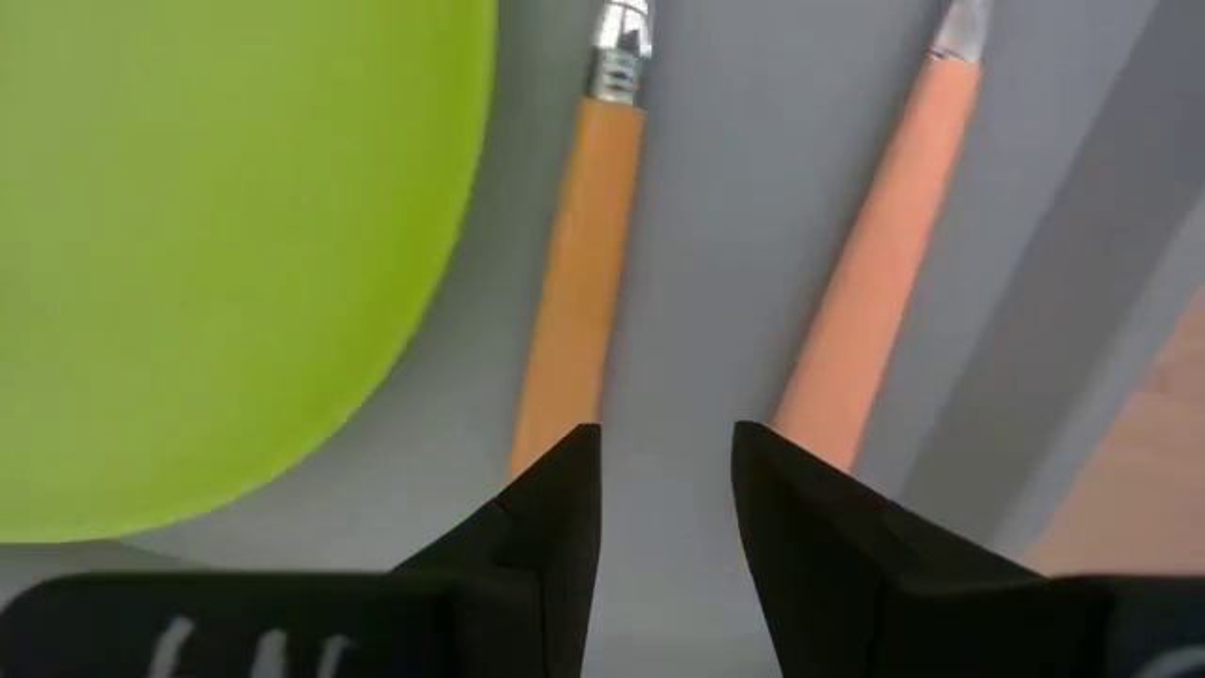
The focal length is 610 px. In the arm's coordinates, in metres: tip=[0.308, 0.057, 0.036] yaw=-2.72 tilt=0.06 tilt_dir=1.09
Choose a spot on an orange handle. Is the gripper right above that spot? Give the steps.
Orange handle: at (825, 405)
Where the gripper would land: (657, 354)
Offset right in the image ≈ 0.039 m
Offset up in the image ≈ -0.006 m
Image right, in the arm's axes = (cos(yaw), sin(yaw)) = (cos(-2.72), sin(-2.72)) = (-0.912, -0.409)
Image up, in the arm's axes = (-sin(yaw), cos(yaw)) = (0.409, -0.912)
Move = offset right × image right + offset up × image up = 0.039 × (-0.912, -0.409) + (-0.006) × (0.409, -0.912) = (-0.038, -0.010) m
Goal = tip + move = (0.308, 0.057) + (-0.038, -0.010) = (0.270, 0.047) m
Distance to move = √((-0.038)² + (-0.010)²) = 0.039 m
Lined up (within 0.02 m)? 0.039 ≥ 0.02, so no
